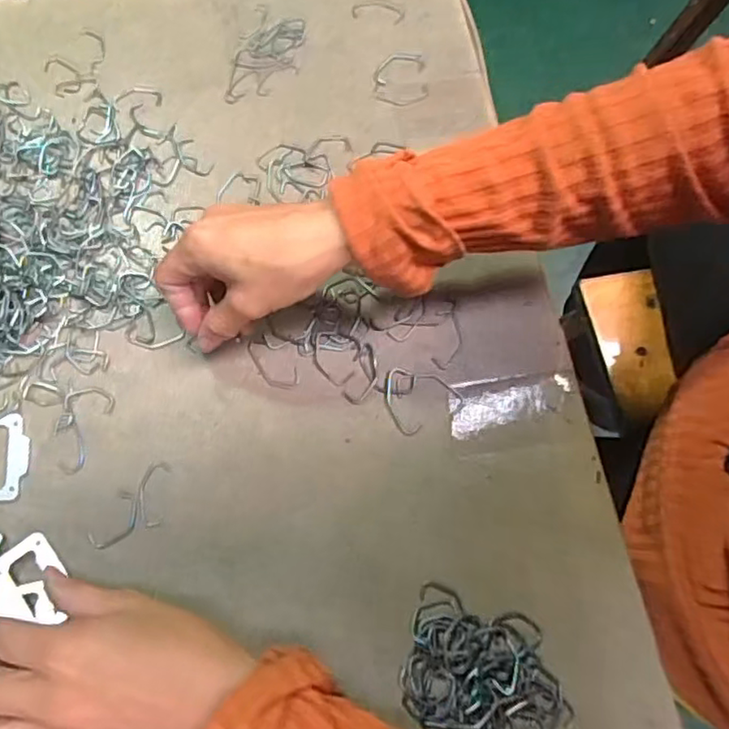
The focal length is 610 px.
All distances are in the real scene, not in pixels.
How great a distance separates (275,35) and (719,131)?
1.049 feet

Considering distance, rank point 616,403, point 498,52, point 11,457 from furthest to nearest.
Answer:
1. point 498,52
2. point 616,403
3. point 11,457

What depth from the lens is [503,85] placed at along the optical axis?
1574mm

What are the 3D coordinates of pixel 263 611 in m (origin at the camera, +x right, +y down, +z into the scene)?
(-0.061, 0.139, 0.371)

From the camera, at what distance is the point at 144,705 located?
11.34 inches

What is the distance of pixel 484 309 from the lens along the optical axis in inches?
16.82

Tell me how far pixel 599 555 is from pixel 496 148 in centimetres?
25.2

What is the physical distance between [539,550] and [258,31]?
0.419 metres

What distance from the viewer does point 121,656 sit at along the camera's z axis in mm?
289

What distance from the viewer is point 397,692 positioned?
0.373m

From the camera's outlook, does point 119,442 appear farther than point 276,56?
No

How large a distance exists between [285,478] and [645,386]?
0.380 m

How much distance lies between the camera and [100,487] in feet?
1.237

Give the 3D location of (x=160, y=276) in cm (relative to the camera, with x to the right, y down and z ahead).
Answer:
(-11.6, -5.0, 33.1)

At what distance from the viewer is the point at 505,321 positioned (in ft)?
1.402

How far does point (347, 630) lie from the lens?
1.234 feet

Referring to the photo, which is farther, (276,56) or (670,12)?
(670,12)

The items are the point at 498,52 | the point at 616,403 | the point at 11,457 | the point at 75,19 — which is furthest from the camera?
the point at 498,52

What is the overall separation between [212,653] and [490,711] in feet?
0.535

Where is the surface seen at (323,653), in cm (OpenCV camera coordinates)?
(-2.6, 15.9, 37.1)

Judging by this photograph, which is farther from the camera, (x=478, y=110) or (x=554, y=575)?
(x=478, y=110)

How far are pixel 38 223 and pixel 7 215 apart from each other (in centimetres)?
2.3

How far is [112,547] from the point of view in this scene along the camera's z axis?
371 millimetres
